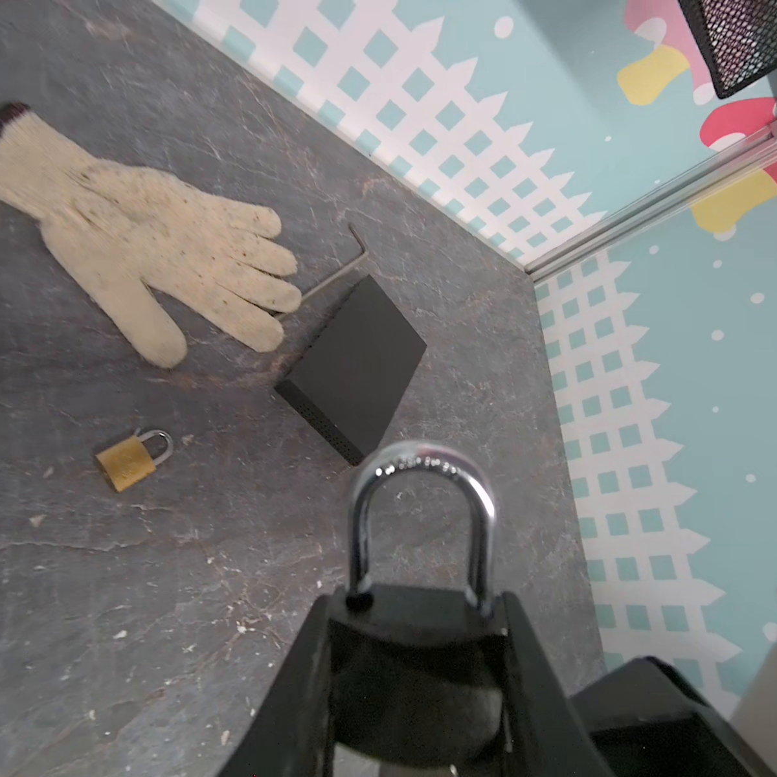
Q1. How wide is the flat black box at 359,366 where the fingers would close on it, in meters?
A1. 0.099 m

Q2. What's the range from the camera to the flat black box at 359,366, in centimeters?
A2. 40.7 cm

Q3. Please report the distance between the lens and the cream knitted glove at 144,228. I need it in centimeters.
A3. 31.7 cm

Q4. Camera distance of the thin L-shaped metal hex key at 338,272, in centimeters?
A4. 45.3 cm

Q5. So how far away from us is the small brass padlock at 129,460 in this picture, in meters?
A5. 0.267 m

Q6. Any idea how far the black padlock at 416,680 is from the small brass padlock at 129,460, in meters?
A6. 0.261 m

